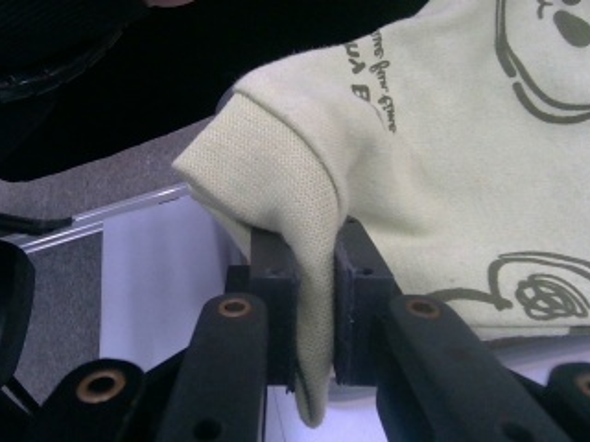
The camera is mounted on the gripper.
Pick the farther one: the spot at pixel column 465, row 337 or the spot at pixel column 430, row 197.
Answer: the spot at pixel column 430, row 197
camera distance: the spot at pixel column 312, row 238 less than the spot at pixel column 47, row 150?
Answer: yes
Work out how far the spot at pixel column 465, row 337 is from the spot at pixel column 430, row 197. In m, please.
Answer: 0.085 meters
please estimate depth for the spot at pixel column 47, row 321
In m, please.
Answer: 1.024 meters
